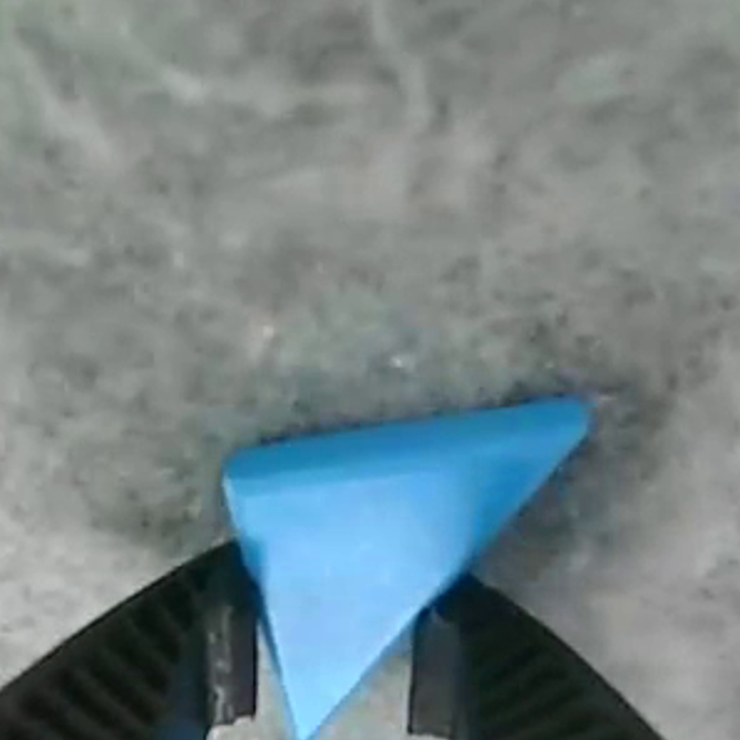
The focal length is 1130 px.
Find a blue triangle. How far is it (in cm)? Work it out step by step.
Position in the image: (383, 535)
Edges: (293, 438), (453, 583)
Span in pixels = sqrt((453 - 293)**2 + (583 - 438)**2) = 216 px
True span ~ 2.0 cm
Distance from the camera = focal length * true span / span in pixels = 1130 * 2.0 / 216 = 10.5 cm
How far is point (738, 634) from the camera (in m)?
0.115
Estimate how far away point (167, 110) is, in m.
0.094
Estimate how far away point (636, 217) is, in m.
0.096
